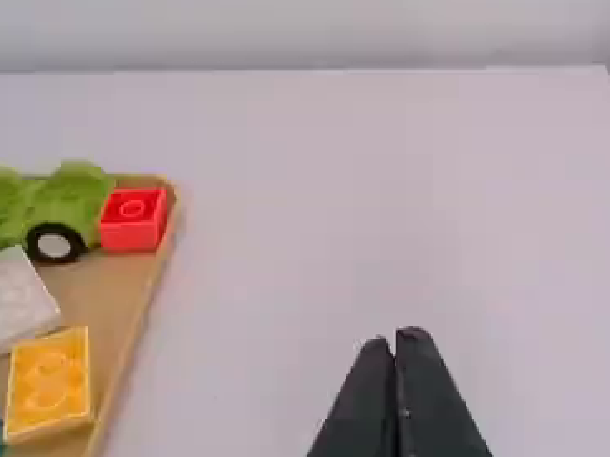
Does a band rising from the image's bottom edge touch the yellow block seen at <48, 384> before it touches the studded white block seen at <14, 298>?
yes

To find the red block seen at <133, 217> in a copy of this photo rotated 180 degrees, should you look on the left or right?
right

With the origin at the studded white block seen at <14, 298> and x increasing to the right in the image, is the red block seen at <133, 217>'s x coordinate negative or positive?
positive

Which vertical edge of the frame is not the closest one to the studded white block seen at <14, 298>, left or right?
right

